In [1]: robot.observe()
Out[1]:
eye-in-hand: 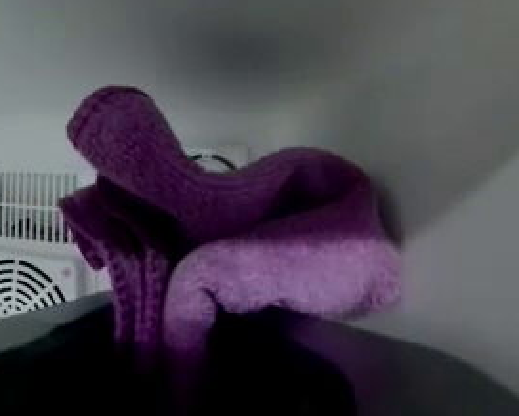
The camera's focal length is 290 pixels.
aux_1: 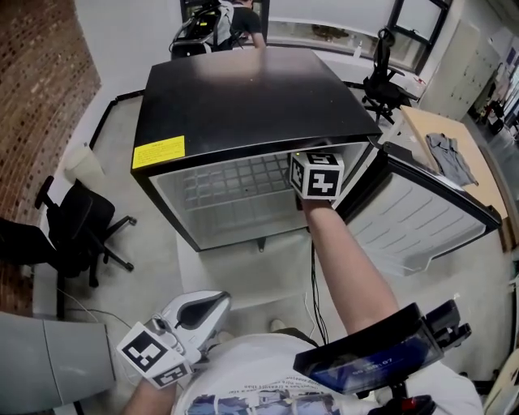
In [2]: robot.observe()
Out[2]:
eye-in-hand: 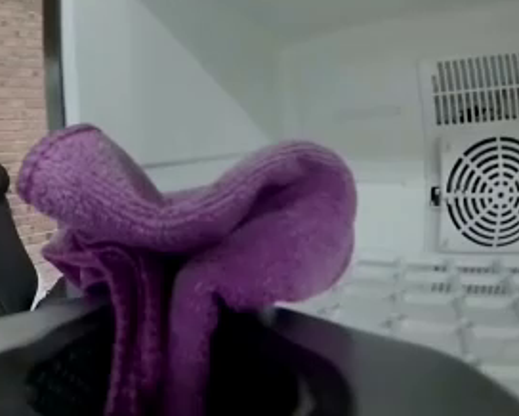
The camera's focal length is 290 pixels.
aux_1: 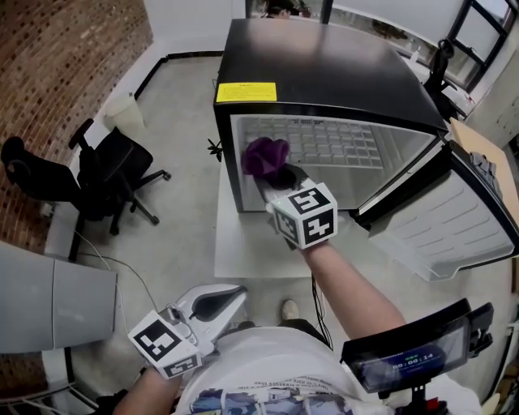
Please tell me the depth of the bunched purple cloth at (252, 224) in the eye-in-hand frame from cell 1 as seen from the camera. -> Its depth is about 101 millimetres.
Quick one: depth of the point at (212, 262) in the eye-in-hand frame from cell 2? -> Roughly 88 millimetres from the viewpoint.
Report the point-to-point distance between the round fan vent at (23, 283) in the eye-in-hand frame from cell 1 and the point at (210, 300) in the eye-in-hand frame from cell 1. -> About 144 millimetres, straight-line.
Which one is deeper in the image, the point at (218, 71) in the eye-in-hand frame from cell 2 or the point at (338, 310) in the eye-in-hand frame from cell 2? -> The point at (338, 310) in the eye-in-hand frame from cell 2 is the farther one.
